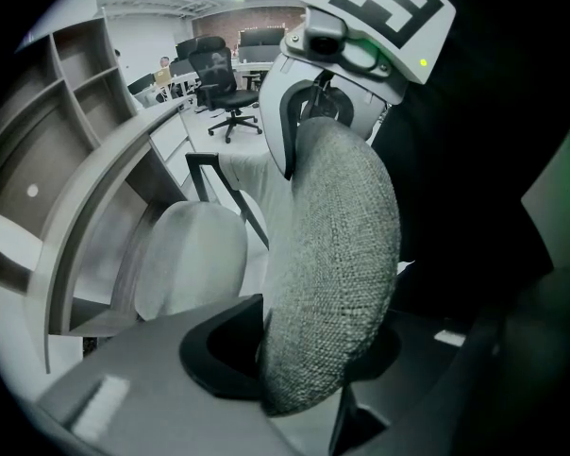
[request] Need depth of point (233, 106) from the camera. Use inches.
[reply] Roughly 45.3 in.
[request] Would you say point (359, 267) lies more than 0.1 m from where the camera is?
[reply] Nope.
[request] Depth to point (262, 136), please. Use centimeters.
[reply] Roughly 156.9 cm.
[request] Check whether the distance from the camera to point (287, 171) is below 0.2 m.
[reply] Yep.
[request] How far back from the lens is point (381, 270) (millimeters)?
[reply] Roughly 61 mm.
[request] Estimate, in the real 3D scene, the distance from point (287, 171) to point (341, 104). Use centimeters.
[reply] Roughly 8.2 cm.
